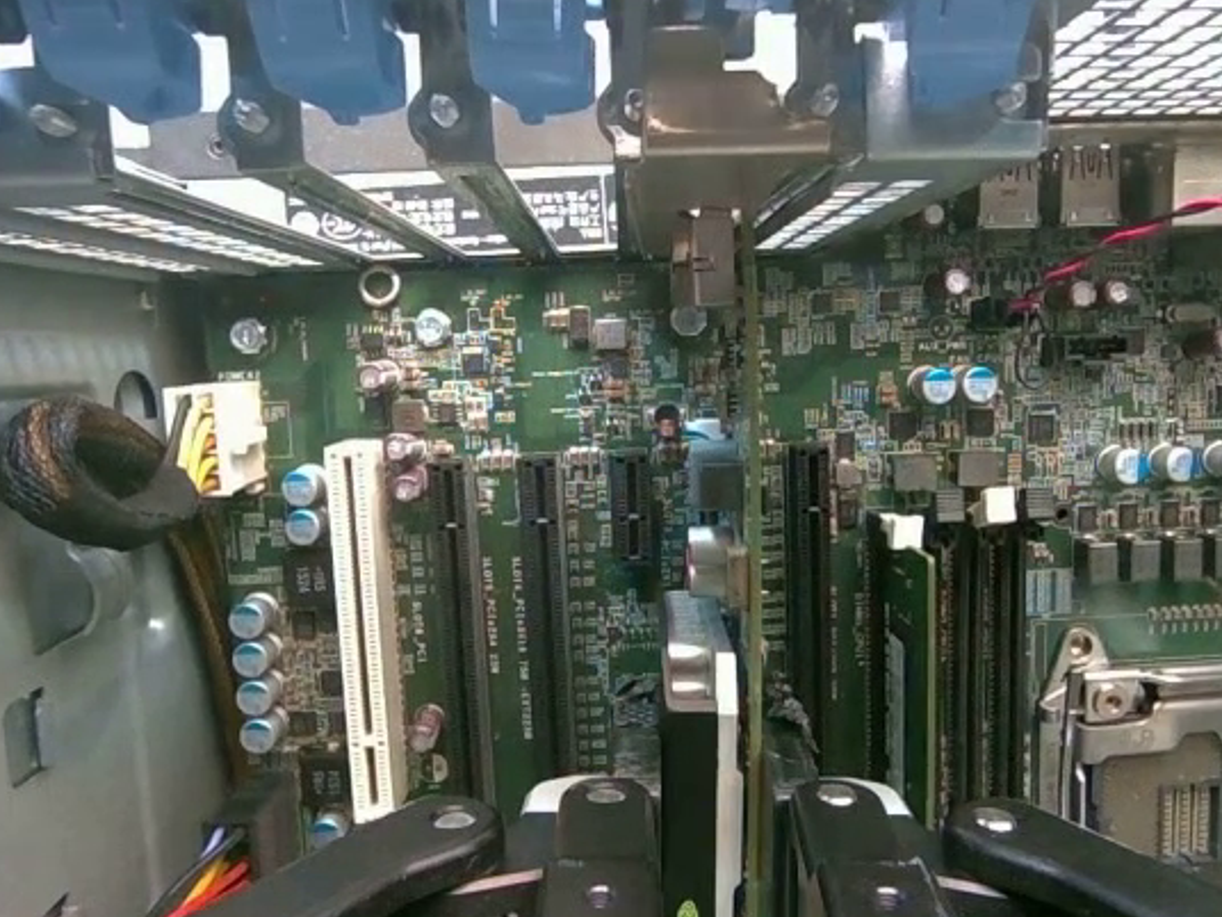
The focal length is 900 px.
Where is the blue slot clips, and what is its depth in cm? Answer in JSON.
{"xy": [523, 23], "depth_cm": 8.4}
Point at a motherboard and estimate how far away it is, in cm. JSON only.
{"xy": [546, 414], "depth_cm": 20.8}
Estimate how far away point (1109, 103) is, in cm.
16.1
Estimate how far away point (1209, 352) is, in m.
0.208
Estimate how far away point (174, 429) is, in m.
0.181
